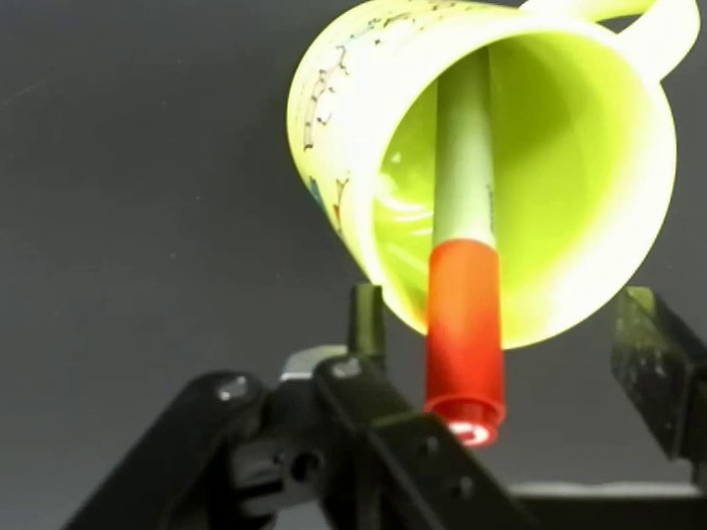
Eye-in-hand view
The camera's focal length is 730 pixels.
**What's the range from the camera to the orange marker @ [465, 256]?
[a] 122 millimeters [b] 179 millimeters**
b

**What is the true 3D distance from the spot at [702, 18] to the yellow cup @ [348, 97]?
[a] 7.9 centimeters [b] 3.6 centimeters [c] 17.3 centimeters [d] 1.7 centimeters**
c

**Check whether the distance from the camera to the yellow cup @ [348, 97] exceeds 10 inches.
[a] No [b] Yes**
a

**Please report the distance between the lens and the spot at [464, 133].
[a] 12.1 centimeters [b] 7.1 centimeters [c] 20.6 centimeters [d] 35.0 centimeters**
c

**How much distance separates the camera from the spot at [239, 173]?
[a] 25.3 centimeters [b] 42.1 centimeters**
a

